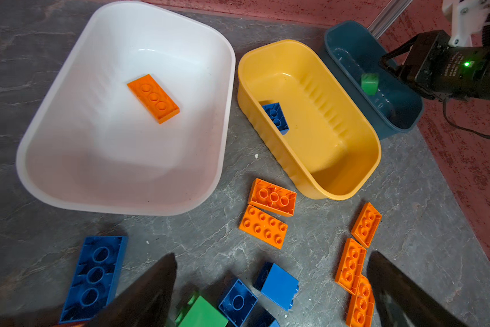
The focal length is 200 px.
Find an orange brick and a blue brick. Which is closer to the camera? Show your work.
Orange brick: at (144, 87), depth ≈ 26.4 cm
Blue brick: at (92, 291), depth ≈ 18.1 cm
Comparison: 18.1 < 26.4
Closer to the camera: blue brick
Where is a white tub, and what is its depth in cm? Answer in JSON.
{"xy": [100, 159], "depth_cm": 22.8}
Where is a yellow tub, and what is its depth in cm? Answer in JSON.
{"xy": [328, 150], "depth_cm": 35.8}
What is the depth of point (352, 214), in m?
0.34
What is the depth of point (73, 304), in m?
0.17
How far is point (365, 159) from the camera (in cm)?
33.0
